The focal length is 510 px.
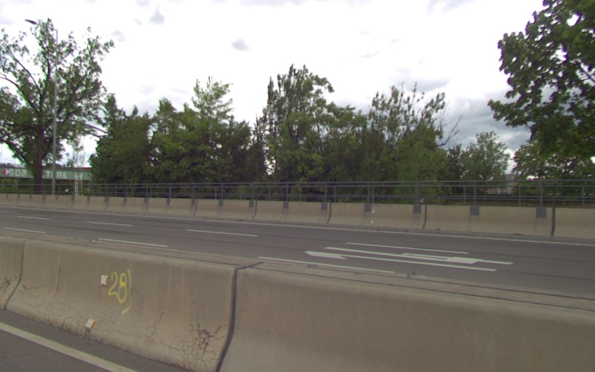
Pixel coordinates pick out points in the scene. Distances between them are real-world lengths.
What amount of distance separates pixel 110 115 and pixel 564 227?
2697 cm

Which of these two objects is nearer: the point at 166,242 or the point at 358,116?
the point at 166,242

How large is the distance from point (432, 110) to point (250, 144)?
11343mm

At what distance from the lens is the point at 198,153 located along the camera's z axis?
30.9 meters

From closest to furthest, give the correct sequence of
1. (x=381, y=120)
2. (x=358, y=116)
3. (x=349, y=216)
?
(x=349, y=216) < (x=358, y=116) < (x=381, y=120)

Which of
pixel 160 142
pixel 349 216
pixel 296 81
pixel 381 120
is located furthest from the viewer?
pixel 296 81

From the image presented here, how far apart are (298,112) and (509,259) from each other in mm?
19582

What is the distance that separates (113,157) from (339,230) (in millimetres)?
19761

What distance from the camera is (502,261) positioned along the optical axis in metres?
10.1

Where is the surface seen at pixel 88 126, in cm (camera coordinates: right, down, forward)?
(-2015, -557, 4723)

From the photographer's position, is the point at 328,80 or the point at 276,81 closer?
the point at 328,80

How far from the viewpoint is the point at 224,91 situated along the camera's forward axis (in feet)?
95.5

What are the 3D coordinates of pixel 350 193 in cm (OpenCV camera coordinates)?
(238, 31, 2354)

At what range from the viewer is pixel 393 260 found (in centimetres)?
1020

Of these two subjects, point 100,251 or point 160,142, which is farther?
point 160,142

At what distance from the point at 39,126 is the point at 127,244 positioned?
35.7 m

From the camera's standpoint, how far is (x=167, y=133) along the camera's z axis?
33625 mm

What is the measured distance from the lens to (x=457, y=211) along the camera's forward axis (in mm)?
15692

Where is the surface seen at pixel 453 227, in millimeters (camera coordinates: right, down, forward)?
(4607, 1204, 15568)

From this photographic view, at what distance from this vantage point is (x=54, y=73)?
45.7 m

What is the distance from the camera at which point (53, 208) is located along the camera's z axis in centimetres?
2971

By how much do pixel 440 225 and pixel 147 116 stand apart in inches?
1000

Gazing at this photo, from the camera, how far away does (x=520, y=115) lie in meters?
19.8
